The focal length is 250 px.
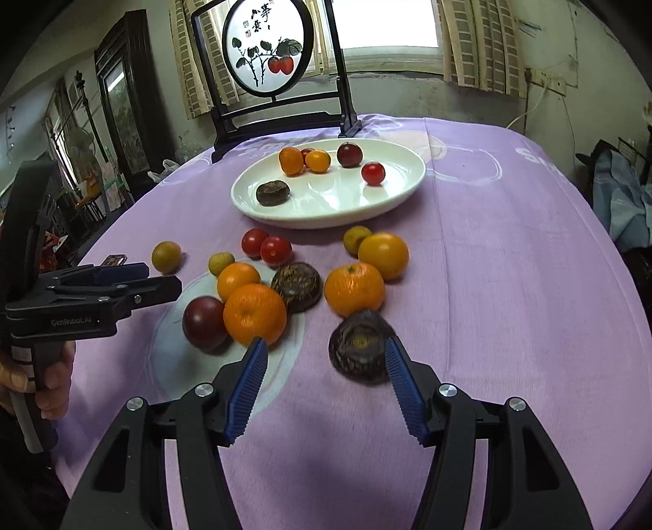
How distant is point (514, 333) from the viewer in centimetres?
14.3

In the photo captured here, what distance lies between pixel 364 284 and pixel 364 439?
0.10 metres

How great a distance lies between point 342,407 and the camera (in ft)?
0.46

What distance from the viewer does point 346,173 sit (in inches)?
13.40

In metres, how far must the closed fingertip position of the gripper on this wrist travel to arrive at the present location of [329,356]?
0.04

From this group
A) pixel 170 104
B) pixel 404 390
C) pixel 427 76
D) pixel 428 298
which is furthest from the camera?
pixel 170 104

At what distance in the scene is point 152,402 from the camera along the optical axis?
0.489 feet

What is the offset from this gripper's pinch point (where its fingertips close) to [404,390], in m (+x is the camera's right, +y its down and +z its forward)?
(0.029, 0.007, -0.042)

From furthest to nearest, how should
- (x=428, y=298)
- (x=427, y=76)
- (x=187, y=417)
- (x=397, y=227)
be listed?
(x=427, y=76) → (x=397, y=227) → (x=428, y=298) → (x=187, y=417)

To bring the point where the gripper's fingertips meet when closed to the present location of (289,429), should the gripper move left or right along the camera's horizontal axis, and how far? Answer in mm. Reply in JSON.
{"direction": "left", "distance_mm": 25}

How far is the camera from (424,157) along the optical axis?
344 millimetres

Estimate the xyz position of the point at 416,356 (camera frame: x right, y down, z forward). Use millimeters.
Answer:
(59, 52, 153)

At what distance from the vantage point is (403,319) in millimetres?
174

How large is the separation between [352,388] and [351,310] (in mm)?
52

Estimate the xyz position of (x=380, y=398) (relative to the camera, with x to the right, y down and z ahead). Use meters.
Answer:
(0.032, 0.073, 0.138)

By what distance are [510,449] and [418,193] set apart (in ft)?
0.95

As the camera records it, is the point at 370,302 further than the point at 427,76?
No

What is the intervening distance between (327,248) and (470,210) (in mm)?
169

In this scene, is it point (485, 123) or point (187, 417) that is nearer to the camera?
point (187, 417)

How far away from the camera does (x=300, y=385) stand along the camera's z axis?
15.3cm

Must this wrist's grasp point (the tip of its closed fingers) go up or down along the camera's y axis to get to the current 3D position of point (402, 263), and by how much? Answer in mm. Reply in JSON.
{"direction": "up", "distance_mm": 48}

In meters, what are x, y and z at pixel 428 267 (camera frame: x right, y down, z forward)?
(0.087, -0.009, 0.204)

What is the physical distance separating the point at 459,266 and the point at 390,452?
15.8 centimetres

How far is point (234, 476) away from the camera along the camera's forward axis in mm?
111

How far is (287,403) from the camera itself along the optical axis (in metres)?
0.14

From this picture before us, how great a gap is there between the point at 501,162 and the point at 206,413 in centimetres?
47.1

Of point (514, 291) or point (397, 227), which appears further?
point (397, 227)
